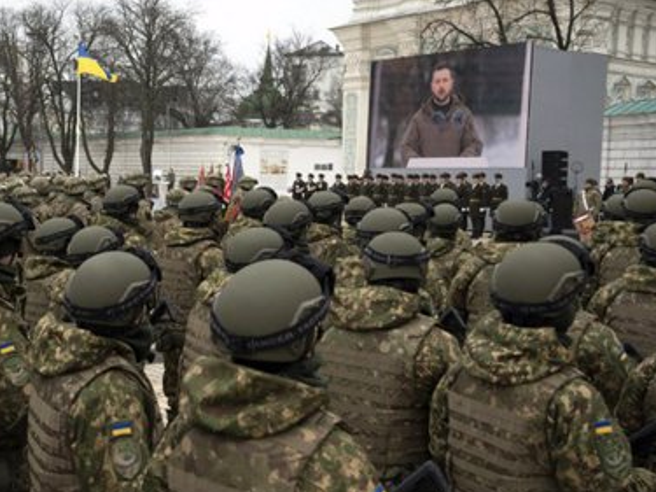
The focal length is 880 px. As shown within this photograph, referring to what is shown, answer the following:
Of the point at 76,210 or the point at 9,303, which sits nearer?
the point at 9,303

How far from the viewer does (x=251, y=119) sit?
7524 centimetres

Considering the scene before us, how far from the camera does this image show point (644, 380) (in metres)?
4.75

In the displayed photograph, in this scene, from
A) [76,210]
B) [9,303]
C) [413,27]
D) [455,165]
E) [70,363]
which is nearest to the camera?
[70,363]

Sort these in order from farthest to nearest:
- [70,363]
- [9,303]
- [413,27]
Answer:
[413,27]
[9,303]
[70,363]

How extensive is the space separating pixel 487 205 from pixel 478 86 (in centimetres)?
589

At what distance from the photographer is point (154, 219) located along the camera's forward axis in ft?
45.2

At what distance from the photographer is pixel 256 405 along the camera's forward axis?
2.70m

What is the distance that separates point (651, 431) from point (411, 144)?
92.2 feet

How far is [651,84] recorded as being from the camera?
42.9m

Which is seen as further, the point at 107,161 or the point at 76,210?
the point at 107,161

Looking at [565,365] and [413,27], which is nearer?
[565,365]

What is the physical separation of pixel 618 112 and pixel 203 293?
28.3 m

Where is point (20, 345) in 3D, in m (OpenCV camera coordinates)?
(-1.57, 0.51, 4.36)

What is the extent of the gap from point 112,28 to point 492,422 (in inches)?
2065

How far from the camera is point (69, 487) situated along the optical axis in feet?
11.6

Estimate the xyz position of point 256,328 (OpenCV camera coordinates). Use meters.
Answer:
(-0.23, 0.26, 2.74)

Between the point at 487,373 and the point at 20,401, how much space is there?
2.23 m

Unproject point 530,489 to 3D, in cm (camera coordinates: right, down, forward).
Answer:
(84, 102, 376)

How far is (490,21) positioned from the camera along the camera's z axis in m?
44.2

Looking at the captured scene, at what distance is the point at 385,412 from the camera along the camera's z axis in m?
4.79

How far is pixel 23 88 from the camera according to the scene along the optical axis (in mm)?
56532

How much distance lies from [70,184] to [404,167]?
47.6 ft
